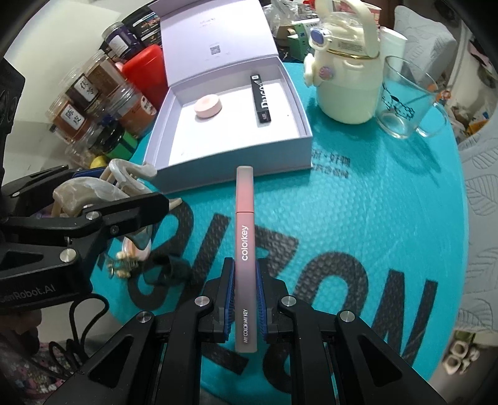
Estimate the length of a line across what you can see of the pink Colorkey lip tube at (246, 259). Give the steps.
True span: about 1.3 cm
Edge pixels: (234, 259), (255, 259)
Span in the image = 255 - 234 = 21 px
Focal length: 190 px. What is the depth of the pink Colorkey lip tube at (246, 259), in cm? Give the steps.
Distance = focal length * true span / span in the image = 190 * 1.3 / 21 = 11.8 cm
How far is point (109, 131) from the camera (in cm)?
29.7
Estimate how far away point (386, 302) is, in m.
0.152
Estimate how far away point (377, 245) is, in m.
0.177
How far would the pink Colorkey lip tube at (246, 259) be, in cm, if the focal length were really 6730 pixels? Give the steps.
Distance = focal length * true span / span in the image = 6730 * 1.3 / 21 = 416.6 cm
